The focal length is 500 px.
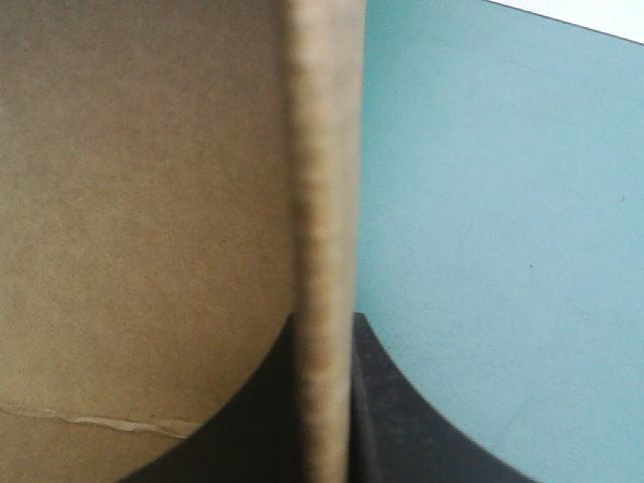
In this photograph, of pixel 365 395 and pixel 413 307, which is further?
pixel 413 307

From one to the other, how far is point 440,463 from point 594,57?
0.452 metres

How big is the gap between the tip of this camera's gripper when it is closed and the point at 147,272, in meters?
0.075

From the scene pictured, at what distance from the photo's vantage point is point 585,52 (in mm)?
426

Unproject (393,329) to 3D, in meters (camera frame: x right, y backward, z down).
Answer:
(0.053, -0.361, 0.081)

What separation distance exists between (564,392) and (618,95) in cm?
24.4

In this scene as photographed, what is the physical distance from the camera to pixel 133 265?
0.166 metres

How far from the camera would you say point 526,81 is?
0.422 m

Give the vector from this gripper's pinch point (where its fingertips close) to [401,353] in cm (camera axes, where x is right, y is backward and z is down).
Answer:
(5.6, -23.3, 6.4)

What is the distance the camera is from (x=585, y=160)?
39.5 cm

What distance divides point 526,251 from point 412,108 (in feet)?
0.486

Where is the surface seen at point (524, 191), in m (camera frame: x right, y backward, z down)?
(0.159, -0.390, -0.021)

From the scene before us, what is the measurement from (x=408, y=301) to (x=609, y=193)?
17.7 centimetres

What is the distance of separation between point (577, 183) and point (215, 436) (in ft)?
1.273

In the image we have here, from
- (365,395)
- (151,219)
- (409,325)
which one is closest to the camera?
(365,395)

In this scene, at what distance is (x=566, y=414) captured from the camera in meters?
0.335

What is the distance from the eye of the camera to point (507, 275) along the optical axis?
0.369 metres

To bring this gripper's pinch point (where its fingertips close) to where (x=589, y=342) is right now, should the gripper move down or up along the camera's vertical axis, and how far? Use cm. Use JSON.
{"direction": "down", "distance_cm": 5.5}

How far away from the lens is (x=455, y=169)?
399 mm

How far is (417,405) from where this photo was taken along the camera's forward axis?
0.081 meters

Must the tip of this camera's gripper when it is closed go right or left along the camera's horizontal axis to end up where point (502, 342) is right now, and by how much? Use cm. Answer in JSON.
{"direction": "right", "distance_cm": 12.7}

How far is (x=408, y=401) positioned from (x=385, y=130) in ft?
1.154

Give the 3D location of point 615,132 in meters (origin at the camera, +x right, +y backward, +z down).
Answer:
(0.235, -0.401, -0.069)

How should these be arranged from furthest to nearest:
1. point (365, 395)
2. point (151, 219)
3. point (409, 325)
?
1. point (409, 325)
2. point (151, 219)
3. point (365, 395)

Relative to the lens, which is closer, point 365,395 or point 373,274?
point 365,395

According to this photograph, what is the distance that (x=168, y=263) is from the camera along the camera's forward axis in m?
0.164
